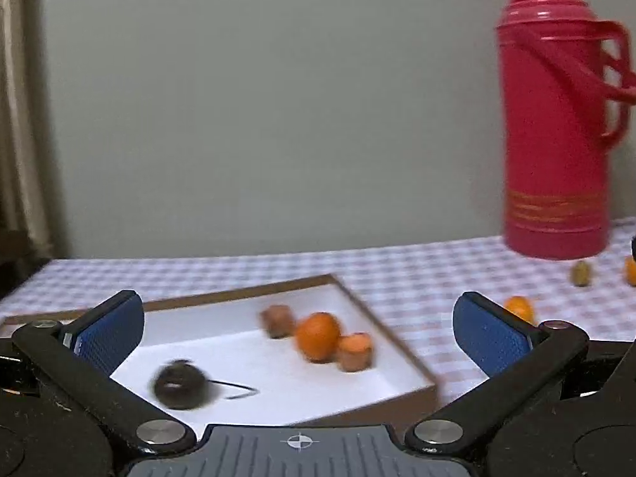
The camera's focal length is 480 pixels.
Which way should the tall red thermos flask slide to reach the nearer side edge of the photo, right or left?
Answer: Right.
Say someone nudges the tall red thermos flask straight toward the middle of the picture. Would it slide right or left?
Answer: Left.
Does a band rising from the image's bottom edge touch the small orange near 319,330 before it touches the tall red thermos flask?
Answer: Yes.
